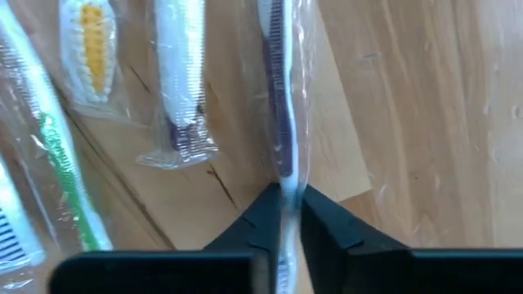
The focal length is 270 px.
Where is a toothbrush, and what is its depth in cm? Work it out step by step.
Pixel: (87, 15)
Edges: (62, 51), (115, 51)
Size in pixels = 115 - 62 = 53 px
Real size: about 1.3 cm
Depth = focal length * real size / size in pixels = 270 * 1.3 / 53 = 6.6 cm
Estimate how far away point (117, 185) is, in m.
0.085
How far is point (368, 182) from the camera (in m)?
0.099
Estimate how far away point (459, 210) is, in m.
0.108
